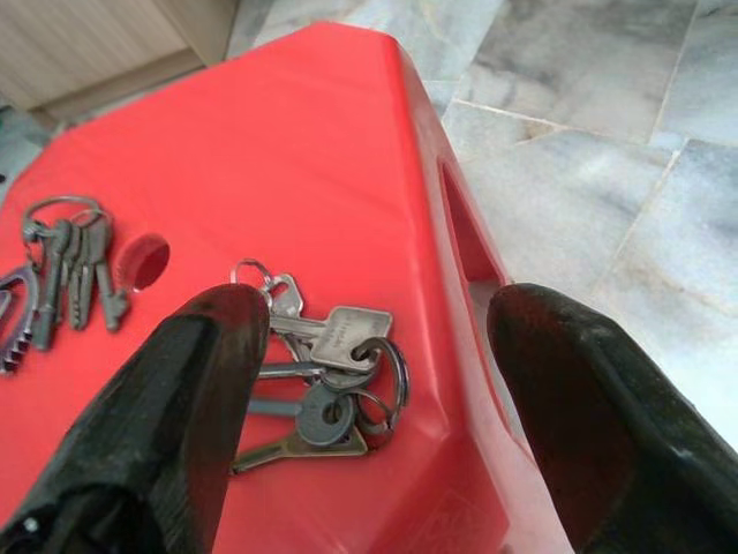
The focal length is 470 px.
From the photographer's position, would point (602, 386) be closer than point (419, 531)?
Yes

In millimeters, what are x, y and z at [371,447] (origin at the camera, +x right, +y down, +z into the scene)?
(2, 49, 129)

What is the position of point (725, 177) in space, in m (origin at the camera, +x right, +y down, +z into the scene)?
(0.449, -0.117, 0.574)

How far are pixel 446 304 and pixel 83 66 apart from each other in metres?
1.240

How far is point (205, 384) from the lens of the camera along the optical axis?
0.213ft

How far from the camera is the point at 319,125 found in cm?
21.1

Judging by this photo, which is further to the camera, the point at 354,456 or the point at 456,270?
the point at 456,270

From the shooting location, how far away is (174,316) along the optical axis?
0.251 feet

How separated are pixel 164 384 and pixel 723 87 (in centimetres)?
81.5

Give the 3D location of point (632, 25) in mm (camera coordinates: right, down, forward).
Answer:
(426, -390, 735)

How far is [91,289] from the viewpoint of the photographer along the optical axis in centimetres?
21.4

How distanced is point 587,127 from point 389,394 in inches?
26.54

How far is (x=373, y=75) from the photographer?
0.217 meters

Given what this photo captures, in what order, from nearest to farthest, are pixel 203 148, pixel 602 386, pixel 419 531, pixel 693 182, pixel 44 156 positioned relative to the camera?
pixel 602 386 → pixel 419 531 → pixel 203 148 → pixel 44 156 → pixel 693 182

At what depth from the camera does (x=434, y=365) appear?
0.462ft

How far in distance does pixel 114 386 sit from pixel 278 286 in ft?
0.367

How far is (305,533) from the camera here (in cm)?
12.2

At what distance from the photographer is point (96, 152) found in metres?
0.262

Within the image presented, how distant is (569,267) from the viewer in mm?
588

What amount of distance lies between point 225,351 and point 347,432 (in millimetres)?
66

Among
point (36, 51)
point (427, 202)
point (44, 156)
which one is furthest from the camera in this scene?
point (36, 51)

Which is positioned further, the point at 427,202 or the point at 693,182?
the point at 693,182

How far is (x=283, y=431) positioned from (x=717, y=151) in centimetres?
68.9
